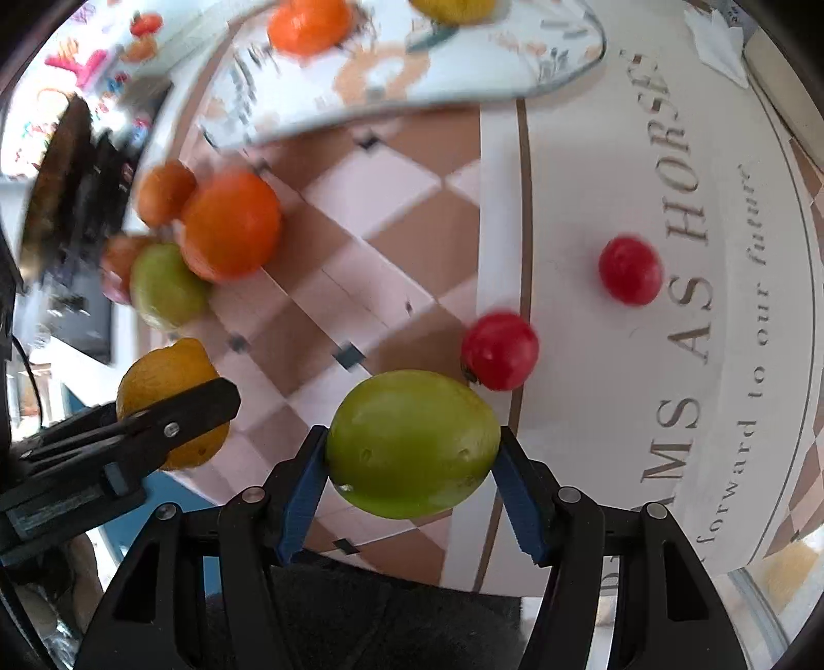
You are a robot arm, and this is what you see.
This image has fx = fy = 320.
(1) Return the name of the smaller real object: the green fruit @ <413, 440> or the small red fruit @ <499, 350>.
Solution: small red fruit
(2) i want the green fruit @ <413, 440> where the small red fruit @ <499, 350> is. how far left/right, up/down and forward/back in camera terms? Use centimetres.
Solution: right 3.2, up 2.7, forward 2.4
